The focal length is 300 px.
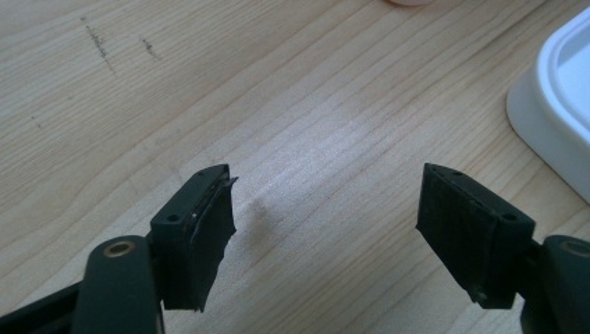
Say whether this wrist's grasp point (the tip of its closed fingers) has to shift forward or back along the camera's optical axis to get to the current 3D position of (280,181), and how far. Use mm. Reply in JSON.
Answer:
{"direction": "forward", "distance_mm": 20}

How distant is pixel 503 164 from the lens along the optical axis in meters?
0.13

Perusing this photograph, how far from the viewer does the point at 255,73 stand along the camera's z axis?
0.15 metres

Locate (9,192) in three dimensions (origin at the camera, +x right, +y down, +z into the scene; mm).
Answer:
(-129, 12, 136)

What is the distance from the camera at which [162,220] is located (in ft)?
0.22

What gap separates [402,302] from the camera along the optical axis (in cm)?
12.0

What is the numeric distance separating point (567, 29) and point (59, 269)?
22.6cm

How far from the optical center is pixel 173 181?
13.5cm

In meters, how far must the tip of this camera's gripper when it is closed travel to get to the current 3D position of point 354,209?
0.03

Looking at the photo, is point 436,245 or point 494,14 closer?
point 436,245

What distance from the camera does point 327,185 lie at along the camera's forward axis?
132 millimetres

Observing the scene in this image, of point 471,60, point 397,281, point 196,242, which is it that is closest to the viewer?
point 196,242

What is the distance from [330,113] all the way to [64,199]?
126 mm

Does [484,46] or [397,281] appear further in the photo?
[484,46]

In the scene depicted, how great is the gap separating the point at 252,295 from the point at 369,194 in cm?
6.4

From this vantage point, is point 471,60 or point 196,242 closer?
point 196,242

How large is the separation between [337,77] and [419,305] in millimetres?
106

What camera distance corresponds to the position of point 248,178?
0.13 meters

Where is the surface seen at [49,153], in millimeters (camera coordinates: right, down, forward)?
(-115, -6, 140)

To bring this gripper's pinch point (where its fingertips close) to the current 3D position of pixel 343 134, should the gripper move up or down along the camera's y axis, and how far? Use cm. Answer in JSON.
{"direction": "up", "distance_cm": 2.3}

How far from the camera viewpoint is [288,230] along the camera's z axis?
128 mm

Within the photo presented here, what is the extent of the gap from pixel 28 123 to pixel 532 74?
22.2 centimetres

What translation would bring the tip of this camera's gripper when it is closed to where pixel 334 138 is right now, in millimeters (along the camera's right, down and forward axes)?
(8, -21, 24)

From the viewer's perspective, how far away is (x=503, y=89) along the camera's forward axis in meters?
0.14

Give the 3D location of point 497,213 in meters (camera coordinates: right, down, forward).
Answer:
(0.045, 0.010, 0.067)

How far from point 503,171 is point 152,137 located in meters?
0.16

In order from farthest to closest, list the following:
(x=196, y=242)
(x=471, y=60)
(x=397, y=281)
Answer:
(x=471, y=60), (x=397, y=281), (x=196, y=242)
